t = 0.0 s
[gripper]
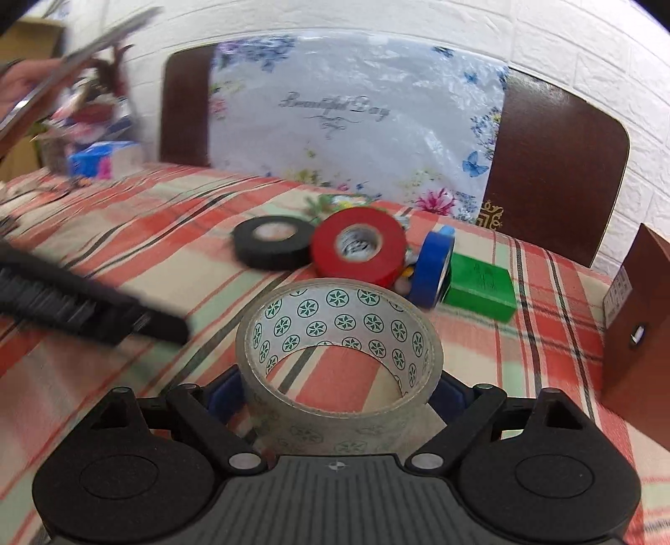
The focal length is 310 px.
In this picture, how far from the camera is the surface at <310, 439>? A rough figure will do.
It's 9 cm away.

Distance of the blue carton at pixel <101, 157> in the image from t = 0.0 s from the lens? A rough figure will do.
Around 38 cm.

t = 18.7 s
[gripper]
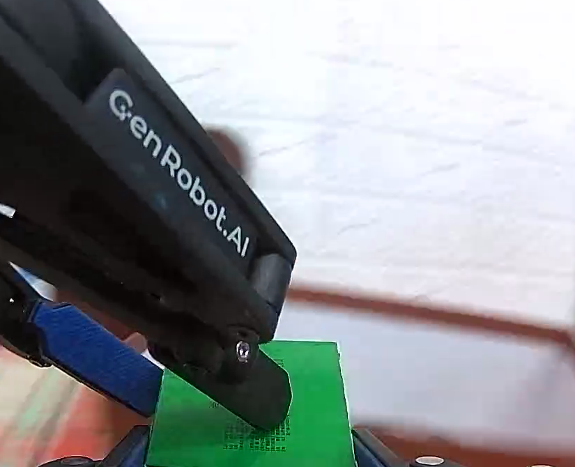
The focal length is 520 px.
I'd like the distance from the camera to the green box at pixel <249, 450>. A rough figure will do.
About 11 cm from the camera.

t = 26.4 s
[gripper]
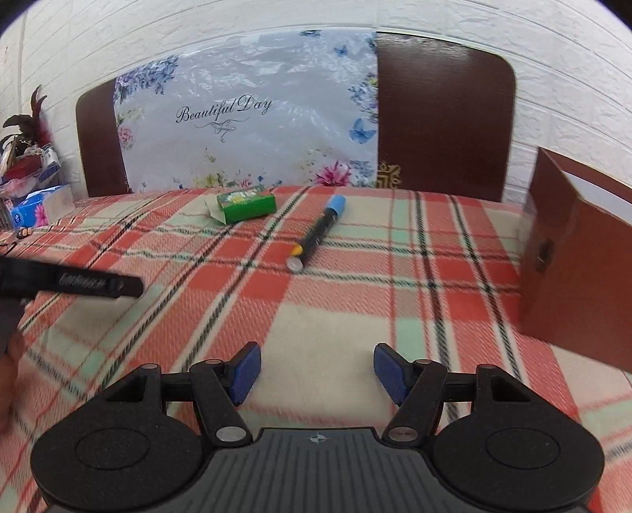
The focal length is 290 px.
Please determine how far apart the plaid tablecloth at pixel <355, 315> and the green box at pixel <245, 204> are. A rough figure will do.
Close to 18 cm.

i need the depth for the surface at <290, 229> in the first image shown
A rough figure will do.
Estimated at 27 cm.

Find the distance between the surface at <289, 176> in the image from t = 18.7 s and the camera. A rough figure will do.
It's roughly 57 cm from the lens.

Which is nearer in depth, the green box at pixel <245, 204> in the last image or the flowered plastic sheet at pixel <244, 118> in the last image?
Closer: the green box

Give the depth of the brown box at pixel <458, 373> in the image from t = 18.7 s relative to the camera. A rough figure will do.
Roughly 38 cm.

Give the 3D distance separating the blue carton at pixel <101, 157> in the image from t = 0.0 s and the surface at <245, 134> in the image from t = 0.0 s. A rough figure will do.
Roughly 27 cm.

